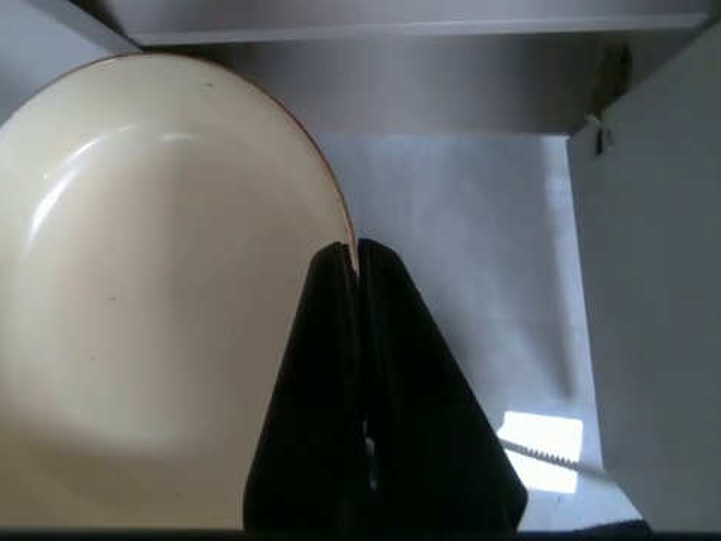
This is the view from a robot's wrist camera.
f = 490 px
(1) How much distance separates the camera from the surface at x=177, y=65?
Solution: 150 mm
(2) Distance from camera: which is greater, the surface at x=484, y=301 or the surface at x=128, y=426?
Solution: the surface at x=484, y=301
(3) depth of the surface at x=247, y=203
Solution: 167 mm
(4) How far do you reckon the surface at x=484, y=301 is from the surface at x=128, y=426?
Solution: 655 mm
